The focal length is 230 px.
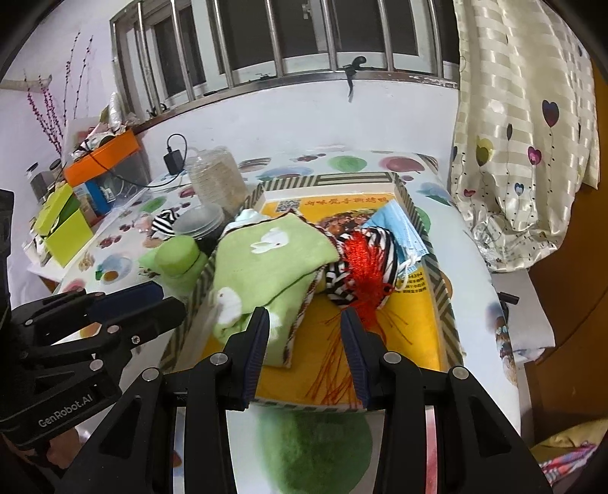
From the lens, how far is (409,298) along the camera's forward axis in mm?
200

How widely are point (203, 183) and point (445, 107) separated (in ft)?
1.962

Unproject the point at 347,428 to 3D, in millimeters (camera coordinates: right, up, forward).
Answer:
(32, -124, 132)

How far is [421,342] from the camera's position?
0.544ft

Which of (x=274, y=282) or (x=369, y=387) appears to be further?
(x=274, y=282)

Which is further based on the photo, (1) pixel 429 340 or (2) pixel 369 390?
(1) pixel 429 340

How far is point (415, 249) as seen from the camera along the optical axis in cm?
20.1

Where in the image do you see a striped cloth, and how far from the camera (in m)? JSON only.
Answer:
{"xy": [343, 288], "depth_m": 0.197}

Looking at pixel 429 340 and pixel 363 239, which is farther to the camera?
pixel 363 239

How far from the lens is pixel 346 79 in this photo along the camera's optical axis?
1.470ft

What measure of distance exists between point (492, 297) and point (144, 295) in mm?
315

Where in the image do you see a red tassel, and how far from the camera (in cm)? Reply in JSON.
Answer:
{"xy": [365, 262], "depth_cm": 19.3}

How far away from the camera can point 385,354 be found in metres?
0.077

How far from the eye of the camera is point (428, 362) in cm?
15.3

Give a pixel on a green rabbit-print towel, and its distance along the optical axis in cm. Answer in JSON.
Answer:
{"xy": [266, 262], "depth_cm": 20.1}

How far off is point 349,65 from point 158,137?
623 millimetres

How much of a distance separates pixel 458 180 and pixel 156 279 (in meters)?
0.739

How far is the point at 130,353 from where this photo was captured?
0.284 feet

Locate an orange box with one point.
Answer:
(102, 159)

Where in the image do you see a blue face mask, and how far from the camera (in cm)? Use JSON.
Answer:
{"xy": [399, 228], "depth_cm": 20.9}

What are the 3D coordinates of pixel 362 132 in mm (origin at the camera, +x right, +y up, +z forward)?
(155, 318, 532)

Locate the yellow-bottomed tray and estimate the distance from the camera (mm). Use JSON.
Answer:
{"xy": [442, 304], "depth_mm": 164}

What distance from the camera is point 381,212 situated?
0.798 ft
